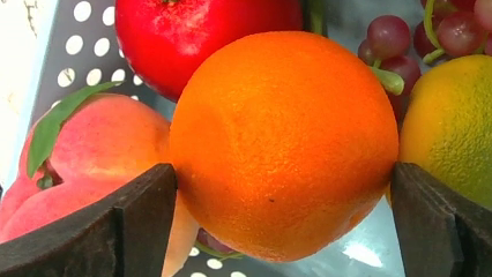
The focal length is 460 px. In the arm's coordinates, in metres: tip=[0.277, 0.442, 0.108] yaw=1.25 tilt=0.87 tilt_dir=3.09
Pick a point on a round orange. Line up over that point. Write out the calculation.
Round orange: pixel (283, 133)
Going straight down, the gripper lands at: (283, 171)
Error right in the picture ≈ 0.008 m
Error up in the picture ≈ 0.014 m
Picture right, in the arm's axes = (cos(yaw), sin(yaw)) = (cos(1.25), sin(1.25)) = (0.315, 0.949)
Picture up, in the arm's axes = (-sin(yaw), cos(yaw)) = (-0.949, 0.315)
Move = error right × picture right + error up × picture up = 0.008 × (0.315, 0.949) + 0.014 × (-0.949, 0.315) = (-0.011, 0.012) m
Target = tip + move = (0.277, 0.442) + (-0.011, 0.012) = (0.266, 0.454) m
Length of the move = √((-0.011)² + 0.012²) = 0.016 m
Lined up before moving (within 0.02 m)? 0.016 < 0.02, so yes
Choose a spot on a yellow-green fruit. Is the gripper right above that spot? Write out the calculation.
Yellow-green fruit: pixel (483, 127)
Going straight down, the gripper lands at: (283, 171)
Error right in the picture ≈ 0.062 m
Error up in the picture ≈ 0.013 m
Picture right, in the arm's axes = (cos(yaw), sin(yaw)) = (cos(1.25), sin(1.25)) = (0.315, 0.949)
Picture up, in the arm's axes = (-sin(yaw), cos(yaw)) = (-0.949, 0.315)
Move = error right × picture right + error up × picture up = 0.062 × (0.315, 0.949) + 0.013 × (-0.949, 0.315) = (0.007, 0.063) m
Target = tip + move = (0.277, 0.442) + (0.007, 0.063) = (0.284, 0.505) m
Length of the move = √(0.007² + 0.063²) = 0.063 m
Lined up (within 0.02 m)? 0.063 ≥ 0.02, so no
